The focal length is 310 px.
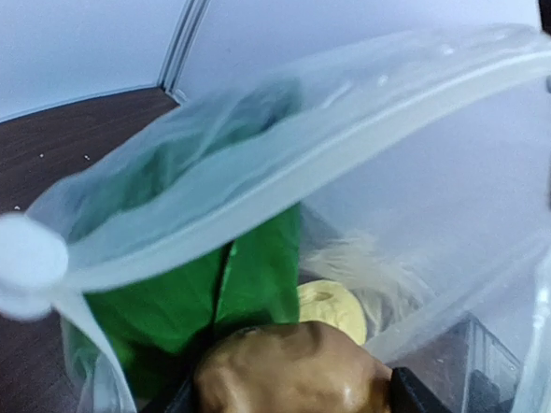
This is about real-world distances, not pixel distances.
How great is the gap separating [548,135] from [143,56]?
2.131 ft

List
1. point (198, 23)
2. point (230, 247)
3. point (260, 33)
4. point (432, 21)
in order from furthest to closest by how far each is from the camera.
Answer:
point (198, 23) > point (260, 33) > point (432, 21) > point (230, 247)

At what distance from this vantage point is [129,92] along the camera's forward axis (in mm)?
474

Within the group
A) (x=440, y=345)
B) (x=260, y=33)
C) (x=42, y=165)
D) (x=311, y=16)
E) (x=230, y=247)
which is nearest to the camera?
(x=230, y=247)

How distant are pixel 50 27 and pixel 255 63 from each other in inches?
12.78

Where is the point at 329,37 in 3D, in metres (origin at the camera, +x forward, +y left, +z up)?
(0.415, -0.076, 0.250)

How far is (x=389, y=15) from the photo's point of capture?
1.185 feet

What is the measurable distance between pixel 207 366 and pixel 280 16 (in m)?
0.50

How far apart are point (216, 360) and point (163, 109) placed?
0.48m

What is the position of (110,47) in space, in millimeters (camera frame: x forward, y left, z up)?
(415, 266, 256)

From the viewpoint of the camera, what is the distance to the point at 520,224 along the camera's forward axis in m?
0.36

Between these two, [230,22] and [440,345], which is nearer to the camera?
[440,345]

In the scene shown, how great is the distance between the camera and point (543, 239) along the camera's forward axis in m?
0.34

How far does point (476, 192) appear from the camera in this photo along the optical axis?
1.261 ft

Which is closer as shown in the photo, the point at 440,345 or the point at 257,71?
the point at 440,345

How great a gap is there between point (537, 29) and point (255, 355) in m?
0.48

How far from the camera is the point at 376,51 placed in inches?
15.37

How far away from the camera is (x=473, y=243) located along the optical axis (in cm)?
40.7

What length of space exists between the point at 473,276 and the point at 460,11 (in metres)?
0.39

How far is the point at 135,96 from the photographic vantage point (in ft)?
1.56

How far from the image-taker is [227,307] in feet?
0.30

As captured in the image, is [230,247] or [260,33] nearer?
[230,247]

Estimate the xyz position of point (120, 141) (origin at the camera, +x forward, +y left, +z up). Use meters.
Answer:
(0.385, 0.209, 0.089)
